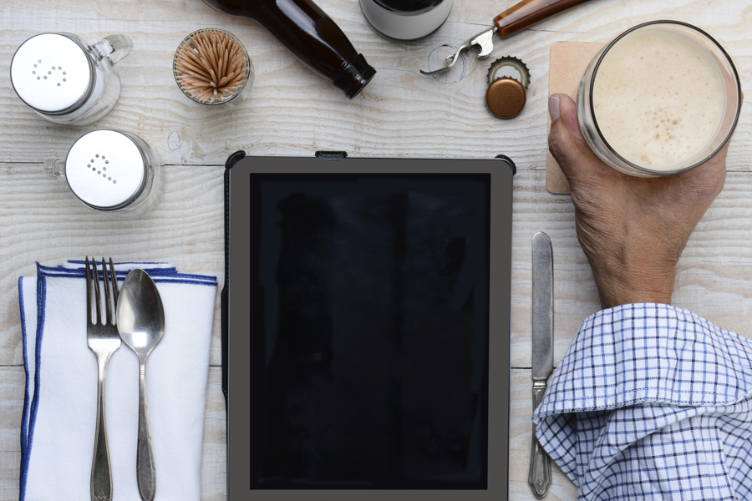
What's the biggest dimension of the spoon bowl?
Answer:
56mm
How wide must the gripper open to fit around the black tablet screen?
Answer:
146mm
Can the hand, opened 52mm, get around the glass of beer?
Answer:
No
Grasp planning: width of the spoon bowl?
Answer:
29mm
Planning a pinch grasp on the glass salt shaker at (68, 76): how wide is it?
Answer:
64mm
What's the overall length of the square cork coaster?
Answer:
98mm
Give me the depth of the glass of beer.
Answer:
358mm
